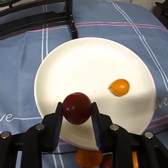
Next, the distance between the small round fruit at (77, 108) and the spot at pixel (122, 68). Approximately 20.3cm
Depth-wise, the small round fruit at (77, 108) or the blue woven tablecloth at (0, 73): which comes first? The small round fruit
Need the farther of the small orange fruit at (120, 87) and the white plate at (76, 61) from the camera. The white plate
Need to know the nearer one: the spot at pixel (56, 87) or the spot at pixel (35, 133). The spot at pixel (35, 133)
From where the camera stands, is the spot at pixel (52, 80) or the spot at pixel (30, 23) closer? The spot at pixel (52, 80)
